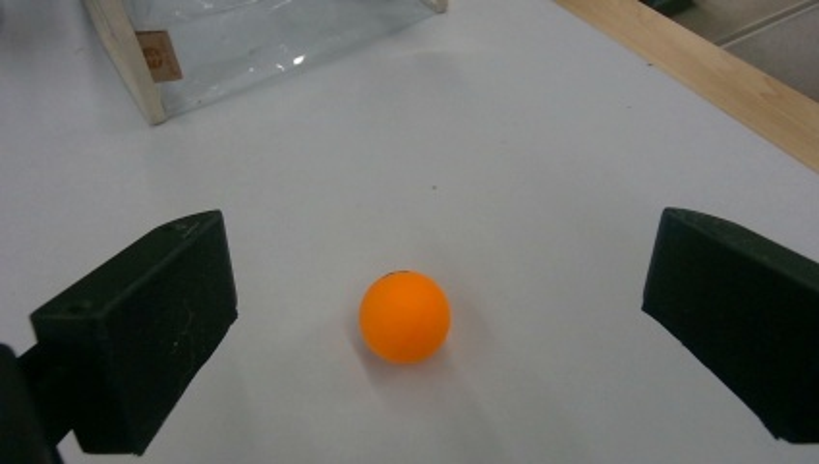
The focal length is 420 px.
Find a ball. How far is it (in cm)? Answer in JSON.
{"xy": [404, 316], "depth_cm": 17.1}
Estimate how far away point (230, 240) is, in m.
0.232
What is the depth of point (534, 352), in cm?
19.6
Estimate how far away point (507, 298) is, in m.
0.211
